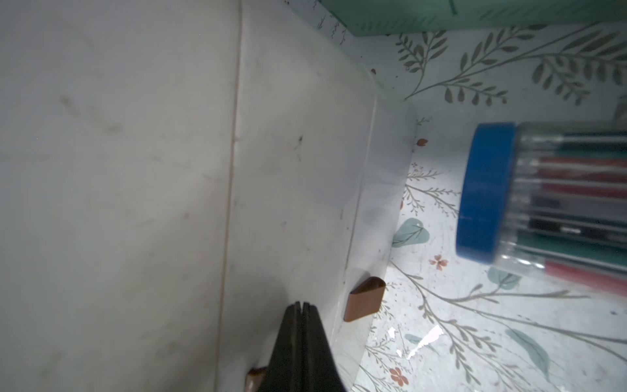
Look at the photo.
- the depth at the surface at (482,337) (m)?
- 0.146 m
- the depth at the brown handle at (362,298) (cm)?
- 14.6 cm
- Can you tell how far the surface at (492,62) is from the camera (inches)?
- 5.3 in
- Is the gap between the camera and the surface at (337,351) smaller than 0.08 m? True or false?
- false
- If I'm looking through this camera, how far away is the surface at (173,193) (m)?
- 0.050 m
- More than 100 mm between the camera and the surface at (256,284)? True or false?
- false
